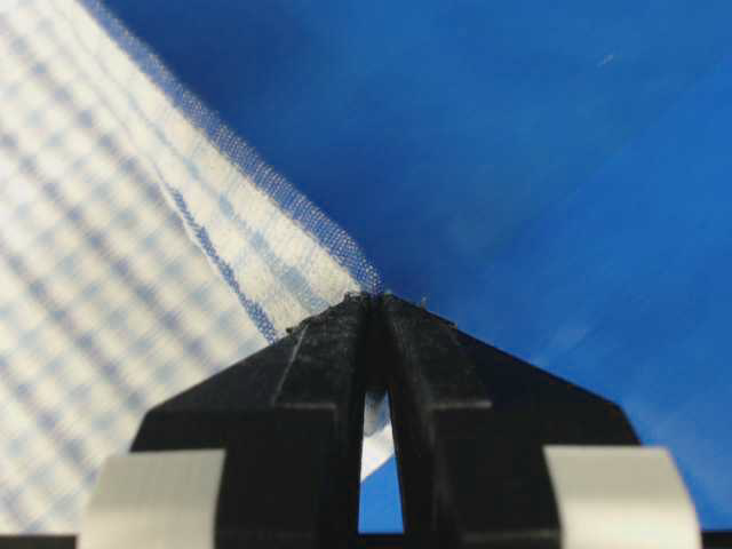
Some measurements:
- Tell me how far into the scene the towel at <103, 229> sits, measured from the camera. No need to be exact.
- Estimated at 24 cm.
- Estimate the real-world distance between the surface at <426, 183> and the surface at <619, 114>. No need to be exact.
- Straight line: 7 cm.
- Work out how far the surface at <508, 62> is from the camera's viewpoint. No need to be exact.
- Looks like 26 cm.
